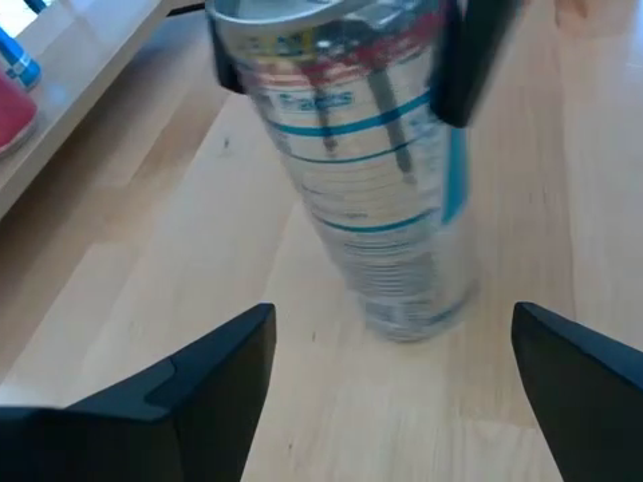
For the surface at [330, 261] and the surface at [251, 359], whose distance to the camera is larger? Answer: The surface at [330, 261]
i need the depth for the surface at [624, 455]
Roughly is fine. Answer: About 6 centimetres
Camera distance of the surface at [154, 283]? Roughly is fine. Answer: About 25 centimetres
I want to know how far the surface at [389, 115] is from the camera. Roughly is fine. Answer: About 9 centimetres
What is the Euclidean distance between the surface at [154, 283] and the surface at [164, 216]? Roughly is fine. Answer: About 5 centimetres
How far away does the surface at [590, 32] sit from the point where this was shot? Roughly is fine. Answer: About 25 centimetres
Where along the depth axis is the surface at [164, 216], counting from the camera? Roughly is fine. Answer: About 28 centimetres
